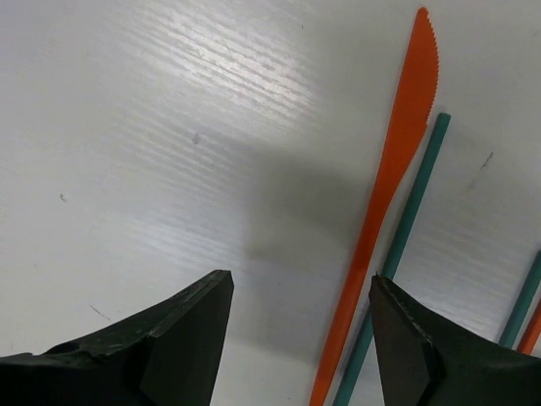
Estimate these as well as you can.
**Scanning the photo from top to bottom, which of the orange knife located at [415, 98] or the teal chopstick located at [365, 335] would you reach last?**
The teal chopstick

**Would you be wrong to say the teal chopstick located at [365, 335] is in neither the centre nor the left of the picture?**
No

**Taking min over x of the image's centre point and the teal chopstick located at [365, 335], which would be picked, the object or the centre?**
The centre

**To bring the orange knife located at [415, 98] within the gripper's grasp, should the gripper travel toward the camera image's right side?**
Yes

